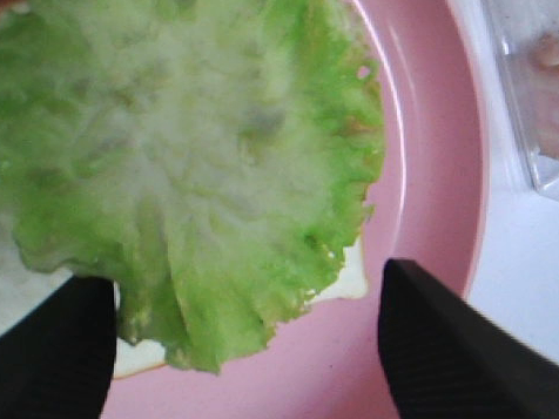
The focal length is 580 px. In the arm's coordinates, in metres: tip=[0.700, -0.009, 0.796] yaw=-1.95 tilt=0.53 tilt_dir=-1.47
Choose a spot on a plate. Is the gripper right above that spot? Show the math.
Plate: pixel (309, 396)
Going straight down, the gripper lands at: (185, 258)
Gap right in the picture: about 0.054 m
Gap up in the picture: about -0.060 m
Picture right, in the arm's axes = (cos(yaw), sin(yaw)) = (cos(-1.95), sin(-1.95)) = (-0.370, -0.929)
Picture up, in the arm's axes = (-sin(yaw), cos(yaw)) = (0.929, -0.370)
Move = gap right * picture right + gap up * picture up = 0.054 * (-0.370, -0.929) + (-0.060) * (0.929, -0.370) = (-0.076, -0.028) m
Target = tip + move = (0.700, -0.009) + (-0.076, -0.028) = (0.624, -0.037) m
Length of the move = sqrt((-0.076)^2 + (-0.028)^2) = 0.081 m
Lined up (within 0.02 m)? 0.081 >= 0.02, so no
